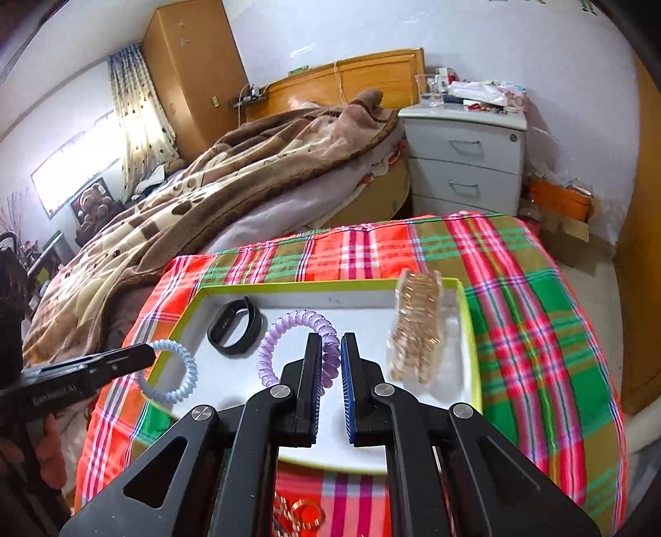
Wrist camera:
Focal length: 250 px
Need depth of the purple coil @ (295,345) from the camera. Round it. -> Around 0.22 m.
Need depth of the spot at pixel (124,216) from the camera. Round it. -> Around 1.11 m.
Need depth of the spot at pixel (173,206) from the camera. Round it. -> Around 0.73 m.
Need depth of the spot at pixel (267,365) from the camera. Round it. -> Around 0.13 m.
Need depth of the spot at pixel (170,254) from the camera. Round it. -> Around 0.47 m.
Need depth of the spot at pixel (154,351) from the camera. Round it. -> Around 0.15 m.
